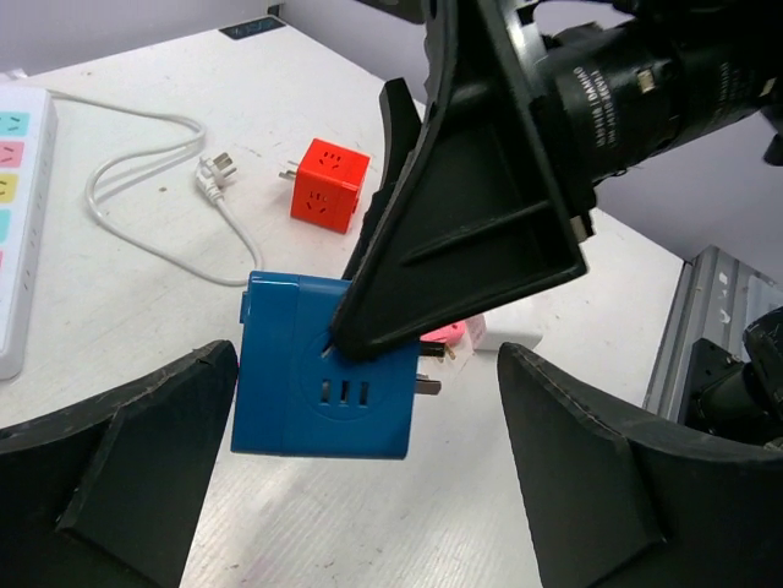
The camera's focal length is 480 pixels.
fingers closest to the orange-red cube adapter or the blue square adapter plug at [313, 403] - The blue square adapter plug
